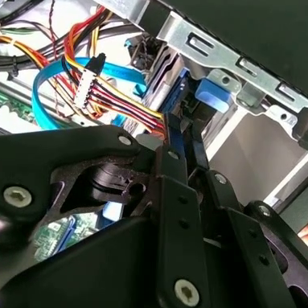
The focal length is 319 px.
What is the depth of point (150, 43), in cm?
26.4
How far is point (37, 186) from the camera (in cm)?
7.6
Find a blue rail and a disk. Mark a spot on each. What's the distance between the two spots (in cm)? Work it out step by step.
Blue rail: at (213, 95), depth ≈ 15.2 cm
Disk: at (169, 75), depth ≈ 17.7 cm
Difference in the image plane ≈ 2.6 cm
Depth difference = 17.7 - 15.2 = 2.5 cm
Total distance = √(difference in the image plane² + depth difference²) = √(2.6² + 2.5²) = 3.6 cm
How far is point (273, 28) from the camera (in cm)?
12.6
